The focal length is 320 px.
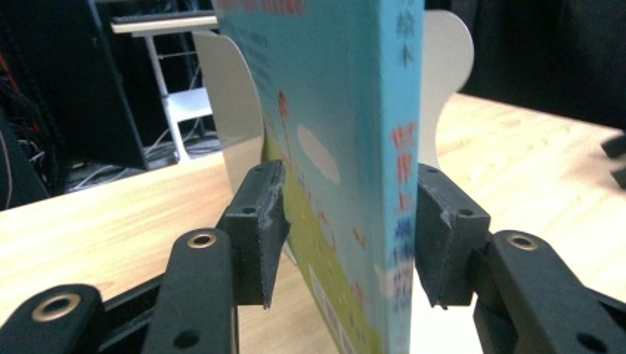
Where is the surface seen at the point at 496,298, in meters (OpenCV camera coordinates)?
(0.040, 0.026, 0.068)

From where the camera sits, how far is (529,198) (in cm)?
32.4

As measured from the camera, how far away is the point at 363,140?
0.063 metres

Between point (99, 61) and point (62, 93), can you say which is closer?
point (99, 61)

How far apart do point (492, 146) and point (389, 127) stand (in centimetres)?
43.3

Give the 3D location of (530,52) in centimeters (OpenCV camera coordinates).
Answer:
(83.1, -47.4, 120.4)

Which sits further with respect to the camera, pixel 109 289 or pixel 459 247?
pixel 109 289

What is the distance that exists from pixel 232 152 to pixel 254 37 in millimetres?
157

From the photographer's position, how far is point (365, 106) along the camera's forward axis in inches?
2.40

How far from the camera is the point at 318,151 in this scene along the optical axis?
9.3cm

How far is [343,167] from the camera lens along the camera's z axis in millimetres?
77

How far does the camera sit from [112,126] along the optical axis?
1.456 meters

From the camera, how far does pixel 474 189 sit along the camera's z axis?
34.3 centimetres

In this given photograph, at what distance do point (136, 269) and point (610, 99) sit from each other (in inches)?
55.55

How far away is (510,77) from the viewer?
1287 mm

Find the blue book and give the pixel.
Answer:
(355,111)

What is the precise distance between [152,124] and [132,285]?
5.632 ft

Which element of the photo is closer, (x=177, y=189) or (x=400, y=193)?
(x=400, y=193)
